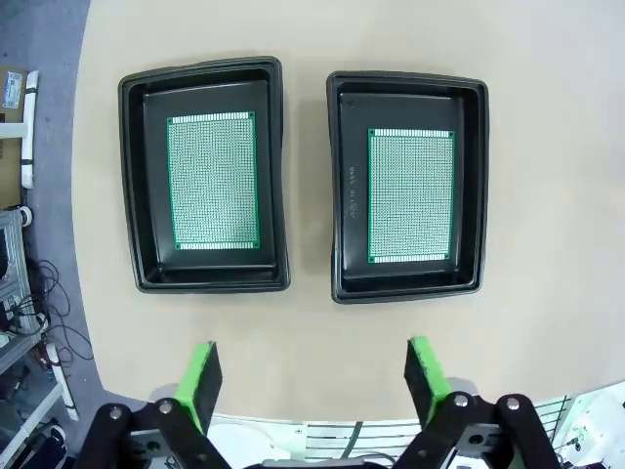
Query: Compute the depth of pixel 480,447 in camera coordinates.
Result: Roughly 86 millimeters.
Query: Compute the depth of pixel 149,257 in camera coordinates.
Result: Roughly 298 millimeters.
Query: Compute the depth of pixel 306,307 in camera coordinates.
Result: Roughly 330 millimeters.
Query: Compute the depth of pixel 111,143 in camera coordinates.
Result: Roughly 284 millimeters.
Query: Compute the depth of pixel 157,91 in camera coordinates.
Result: Roughly 269 millimeters.
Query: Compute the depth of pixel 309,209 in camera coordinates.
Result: Roughly 306 millimeters.
